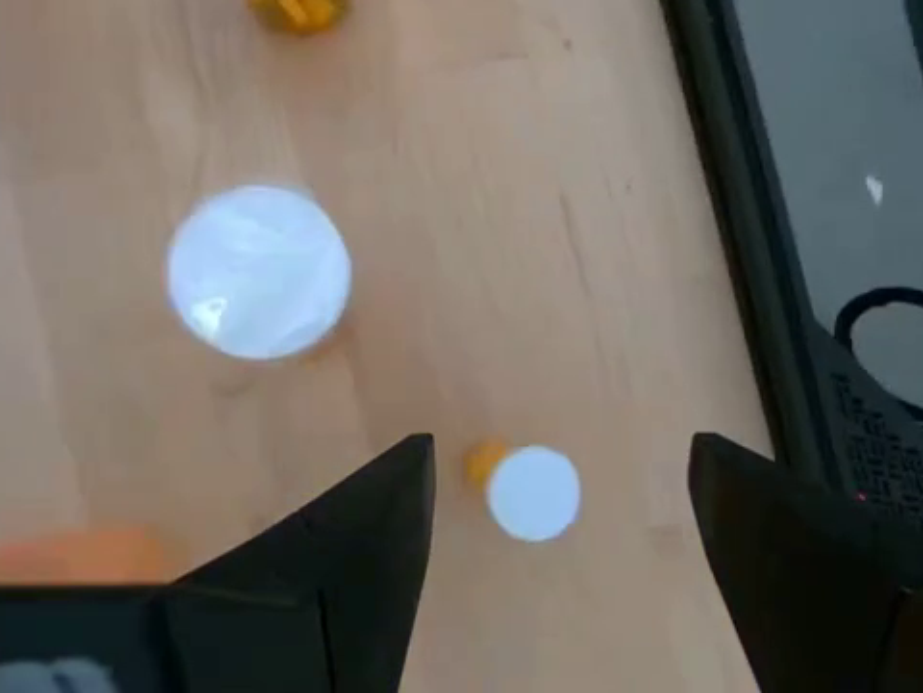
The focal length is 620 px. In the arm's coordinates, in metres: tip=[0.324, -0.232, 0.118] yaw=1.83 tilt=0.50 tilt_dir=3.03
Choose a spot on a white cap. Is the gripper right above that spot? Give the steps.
White cap: pixel (260, 268)
Spot straight below the gripper: (462, 435)
Gap right in the image ≈ -0.062 m
Gap up in the image ≈ 0.043 m
Image right, in the arm's axes = (cos(yaw), sin(yaw)) = (cos(1.83), sin(1.83)) = (-0.256, 0.967)
Image up, in the arm's axes = (-sin(yaw), cos(yaw)) = (-0.967, -0.256)
Move = gap right × image right + gap up × image up = -0.062 × (-0.256, 0.967) + 0.043 × (-0.967, -0.256) = (-0.026, -0.071) m
New position = tip + move = (0.324, -0.232) + (-0.026, -0.071) = (0.298, -0.303) m
Length of the move = √((-0.026)² + (-0.071)²) = 0.076 m
Lined up (within 0.02 m)? 0.076 ≥ 0.02, so no
